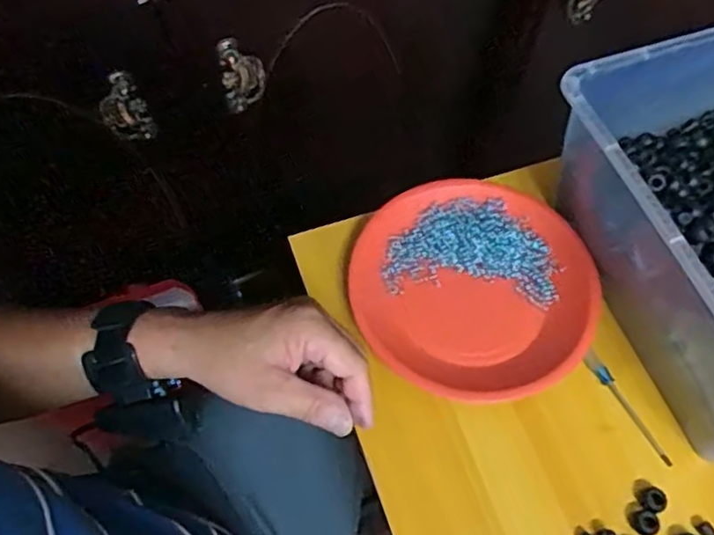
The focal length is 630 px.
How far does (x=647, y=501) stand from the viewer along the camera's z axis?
0.46 meters

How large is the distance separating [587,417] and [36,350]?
1.327ft

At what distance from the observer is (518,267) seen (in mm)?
541

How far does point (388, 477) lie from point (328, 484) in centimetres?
5.6

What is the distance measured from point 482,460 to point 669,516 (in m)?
0.14

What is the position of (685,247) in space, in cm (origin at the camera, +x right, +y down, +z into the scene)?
(20.6, -1.2, 40.4)

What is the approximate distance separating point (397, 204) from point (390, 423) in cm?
19.5

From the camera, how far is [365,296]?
1.700 ft

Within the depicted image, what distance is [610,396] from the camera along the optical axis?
498 mm

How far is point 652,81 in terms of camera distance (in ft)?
1.66

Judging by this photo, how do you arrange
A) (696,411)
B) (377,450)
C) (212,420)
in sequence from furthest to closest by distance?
(377,450) → (212,420) → (696,411)

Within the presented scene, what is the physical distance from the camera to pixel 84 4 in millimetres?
481

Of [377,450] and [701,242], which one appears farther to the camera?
[377,450]

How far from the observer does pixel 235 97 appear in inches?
24.59

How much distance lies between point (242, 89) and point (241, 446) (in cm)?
33.8

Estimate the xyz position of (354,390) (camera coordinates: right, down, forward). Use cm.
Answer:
(-0.2, 7.9, 40.9)

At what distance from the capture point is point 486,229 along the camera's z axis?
1.804 feet

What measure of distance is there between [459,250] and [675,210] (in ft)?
0.55

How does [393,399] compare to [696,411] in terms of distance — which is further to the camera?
[393,399]

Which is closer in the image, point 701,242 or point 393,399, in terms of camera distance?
point 701,242

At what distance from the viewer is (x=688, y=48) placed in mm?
488

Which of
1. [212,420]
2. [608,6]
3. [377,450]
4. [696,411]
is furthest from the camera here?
[608,6]

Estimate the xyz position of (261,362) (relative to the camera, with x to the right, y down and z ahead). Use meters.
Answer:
(-0.061, 0.060, 0.400)
